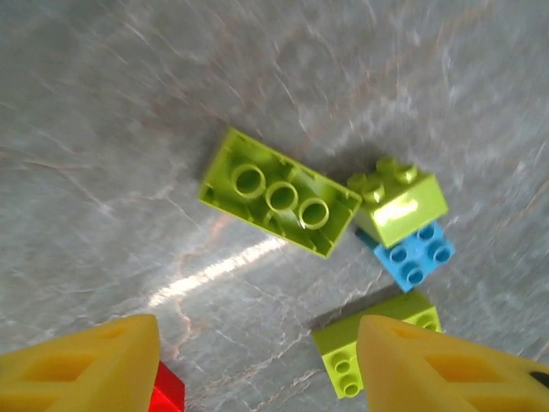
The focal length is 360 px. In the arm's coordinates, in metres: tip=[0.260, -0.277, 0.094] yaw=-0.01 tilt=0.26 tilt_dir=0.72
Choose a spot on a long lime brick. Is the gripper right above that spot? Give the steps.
Long lime brick: at (277, 193)
Spot straight below the gripper: (225, 225)
Gap right in the picture ≈ 0.022 m
Gap up in the picture ≈ 0.018 m
Picture right, in the arm's axes = (cos(yaw), sin(yaw)) = (cos(-0.01), sin(-0.01)) = (1.000, -0.010)
Picture up, in the arm's axes = (-sin(yaw), cos(yaw)) = (0.010, 1.000)
Move = gap right × picture right + gap up × picture up = 0.022 × (1.000, -0.010) + 0.018 × (0.010, 1.000) = (0.022, 0.018) m
New position = tip + move = (0.260, -0.277) + (0.022, 0.018) = (0.282, -0.259) m
Length of the move = √(0.022² + 0.018²) = 0.028 m
Lined up (within 0.02 m)? 0.028 ≥ 0.02, so no
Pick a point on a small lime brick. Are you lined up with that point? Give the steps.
Small lime brick: at (398, 200)
Spot straight below the gripper: (225, 225)
Gap right in the picture ≈ 0.069 m
Gap up in the picture ≈ 0.017 m
Picture right, in the arm's axes = (cos(yaw), sin(yaw)) = (cos(-0.01), sin(-0.01)) = (1.000, -0.010)
Picture up, in the arm's axes = (-sin(yaw), cos(yaw)) = (0.010, 1.000)
Move = gap right × picture right + gap up × picture up = 0.069 × (1.000, -0.010) + 0.017 × (0.010, 1.000) = (0.069, 0.016) m
New position = tip + move = (0.260, -0.277) + (0.069, 0.016) = (0.329, -0.261) m
Length of the move = √(0.069² + 0.016²) = 0.071 m
Lined up (within 0.02 m)? 0.071 ≥ 0.02, so no
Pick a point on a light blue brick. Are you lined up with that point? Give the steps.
Light blue brick: at (414, 253)
Spot straight below the gripper: (225, 225)
Gap right in the picture ≈ 0.086 m
Gap up in the picture ≈ -0.014 m
Picture right, in the arm's axes = (cos(yaw), sin(yaw)) = (cos(-0.01), sin(-0.01)) = (1.000, -0.010)
Picture up, in the arm's axes = (-sin(yaw), cos(yaw)) = (0.010, 1.000)
Move = gap right × picture right + gap up × picture up = 0.086 × (1.000, -0.010) + (-0.014) × (0.010, 1.000) = (0.086, -0.015) m
New position = tip + move = (0.260, -0.277) + (0.086, -0.015) = (0.346, -0.292) m
Length of the move = √(0.086² + (-0.015)²) = 0.087 m
Lined up (within 0.02 m)? 0.087 ≥ 0.02, so no
